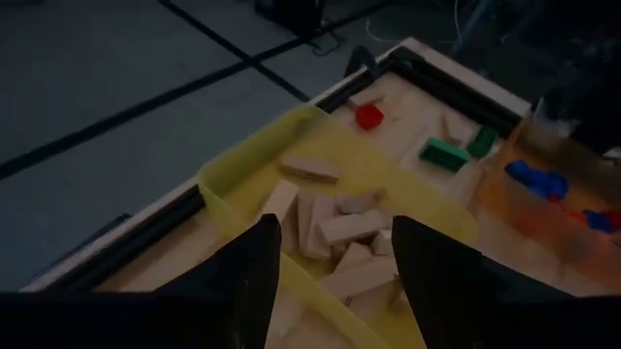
> Please report the left/right offset of the yellow tray at (240, 175) from the gripper. Tell me briefly.
97 mm left to line up with the yellow tray at (240, 175).
> Would a 200 mm advance of the TCP along its approach vector fall short of the green brick at (442, 154)? Answer yes or no.
Yes
> On which side, left or right, of the fingers is the green brick at (442, 154)? Tell me briefly.
The green brick at (442, 154)? right.
